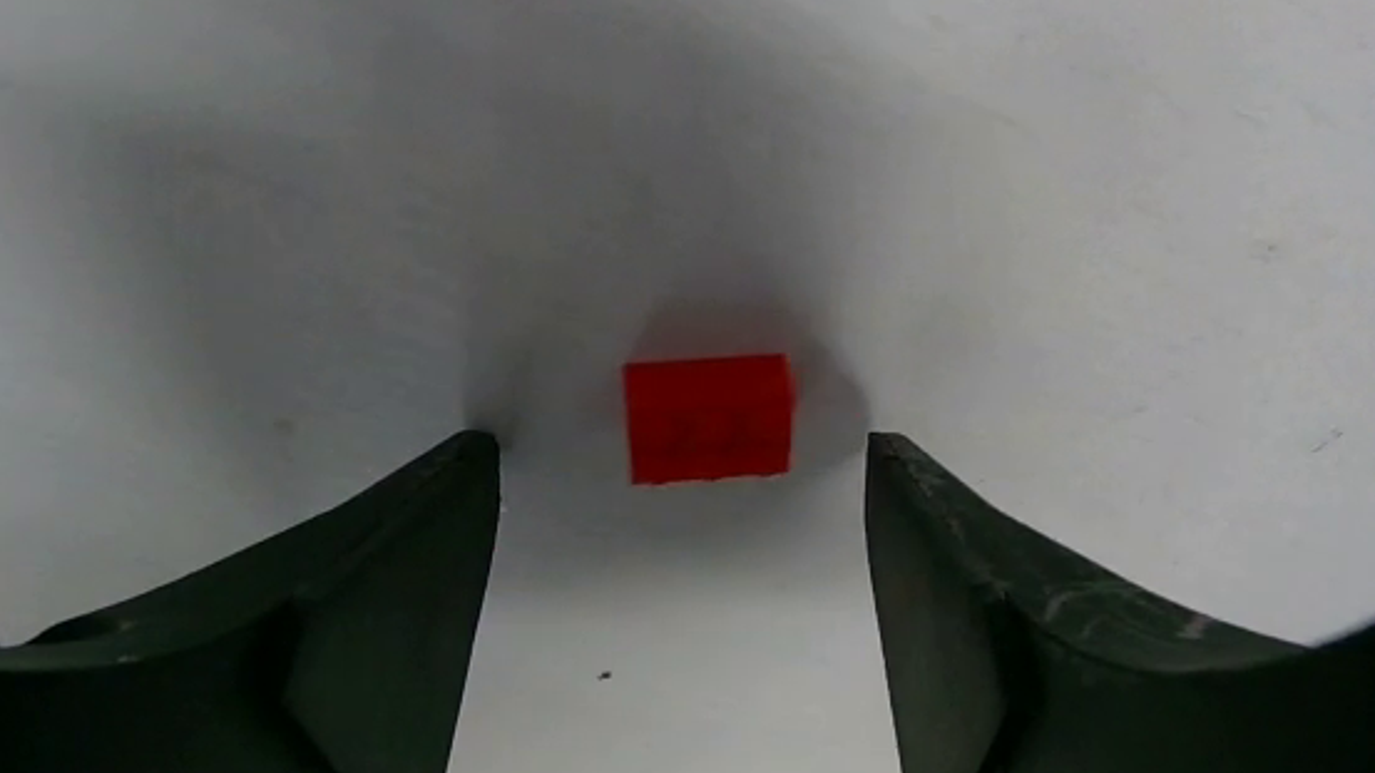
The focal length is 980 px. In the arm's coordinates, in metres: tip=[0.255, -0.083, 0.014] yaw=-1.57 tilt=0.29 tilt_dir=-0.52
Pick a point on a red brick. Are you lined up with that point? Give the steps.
Red brick: pixel (707, 418)
Spot straight below the gripper: (677, 452)
Gap right in the picture ≈ 0.004 m
Gap up in the picture ≈ 0.010 m
Picture right, in the arm's axes = (cos(yaw), sin(yaw)) = (cos(-1.57), sin(-1.57)) = (0.001, -1.000)
Picture up, in the arm's axes = (-sin(yaw), cos(yaw)) = (1.000, 0.001)
Move = gap right * picture right + gap up * picture up = 0.004 * (0.001, -1.000) + 0.010 * (1.000, 0.001) = (0.010, -0.004) m
Target = tip + move = (0.255, -0.083) + (0.010, -0.004) = (0.265, -0.087) m
Length of the move = sqrt(0.010^2 + (-0.004)^2) = 0.011 m
Lined up (within 0.02 m)? 0.011 < 0.02, so yes
